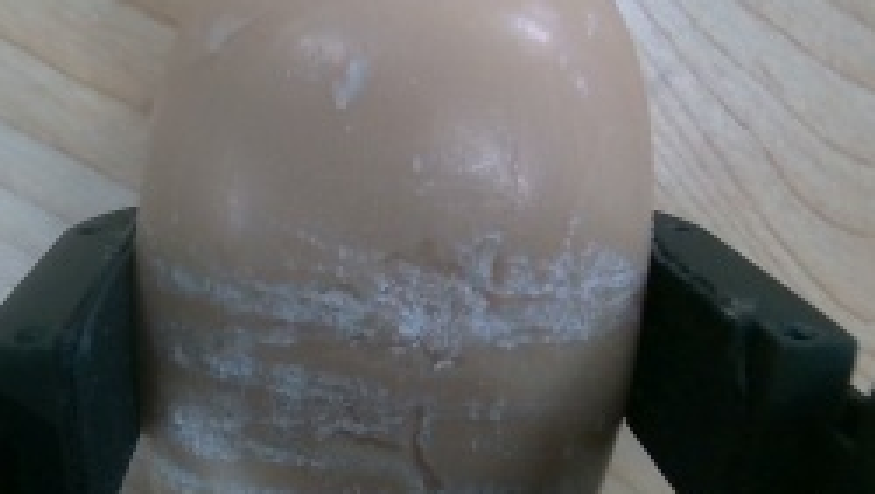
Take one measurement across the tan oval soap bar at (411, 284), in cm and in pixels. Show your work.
Actual span ~ 5.1 cm
Endpoints: (139, 267), (639, 299)
Span in the image = sqrt((639 - 139)**2 + (299 - 267)**2) = 501 px
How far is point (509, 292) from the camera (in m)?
0.070
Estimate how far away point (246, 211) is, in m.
0.069
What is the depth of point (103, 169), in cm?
11.0
